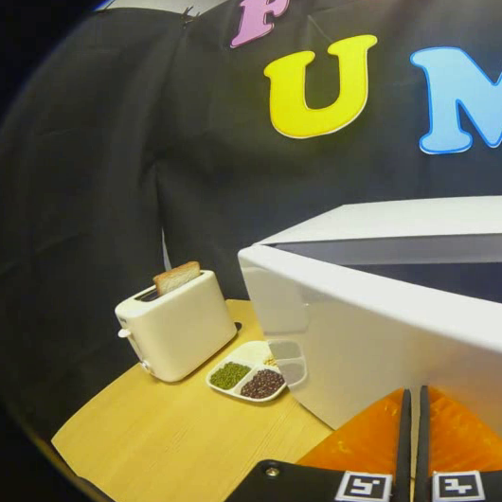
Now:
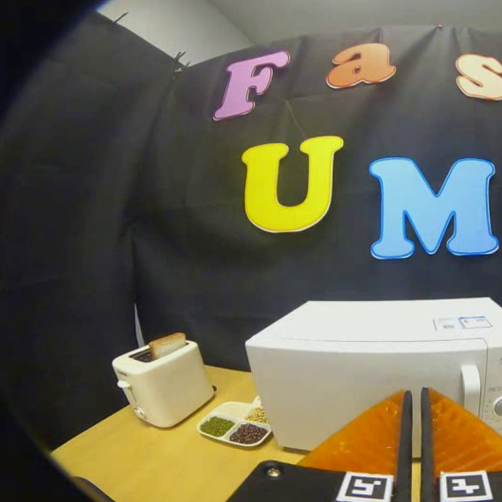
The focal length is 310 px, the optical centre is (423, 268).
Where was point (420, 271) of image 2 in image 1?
[480, 169]
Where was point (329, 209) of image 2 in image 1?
[366, 105]
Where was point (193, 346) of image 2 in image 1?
[208, 276]
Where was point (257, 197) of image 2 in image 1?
[283, 105]
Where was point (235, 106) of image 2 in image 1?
[252, 31]
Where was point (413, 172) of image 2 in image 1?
[464, 60]
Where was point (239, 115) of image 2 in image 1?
[257, 37]
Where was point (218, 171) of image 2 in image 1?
[239, 92]
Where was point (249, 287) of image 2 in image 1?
[280, 205]
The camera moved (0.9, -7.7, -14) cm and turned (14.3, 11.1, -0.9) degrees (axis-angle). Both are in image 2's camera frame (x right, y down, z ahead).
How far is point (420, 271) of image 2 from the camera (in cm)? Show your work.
Match in image 1: (480, 169)
Lens distortion: too large to triangulate
Depth by eye ~ 82.9 cm
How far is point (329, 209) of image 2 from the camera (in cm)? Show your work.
Match in image 1: (366, 105)
Lens distortion: too large to triangulate
Depth by eye ~ 80.0 cm
